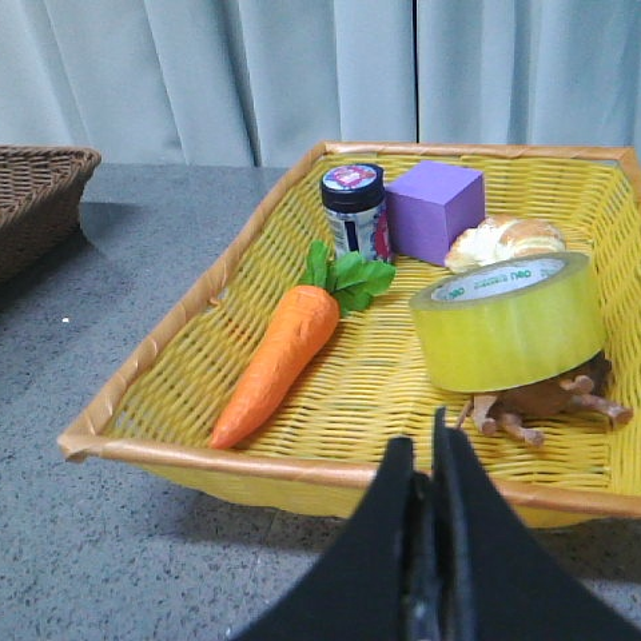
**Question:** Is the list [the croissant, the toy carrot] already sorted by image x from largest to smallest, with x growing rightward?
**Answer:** yes

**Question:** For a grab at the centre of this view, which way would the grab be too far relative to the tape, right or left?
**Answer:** left

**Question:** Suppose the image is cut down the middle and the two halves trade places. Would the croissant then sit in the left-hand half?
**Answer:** yes

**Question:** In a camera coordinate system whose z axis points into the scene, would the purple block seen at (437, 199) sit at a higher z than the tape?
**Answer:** yes

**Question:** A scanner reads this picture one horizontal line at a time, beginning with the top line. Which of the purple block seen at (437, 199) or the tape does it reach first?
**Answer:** the purple block

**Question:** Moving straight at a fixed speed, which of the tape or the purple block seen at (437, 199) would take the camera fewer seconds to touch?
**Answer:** the tape

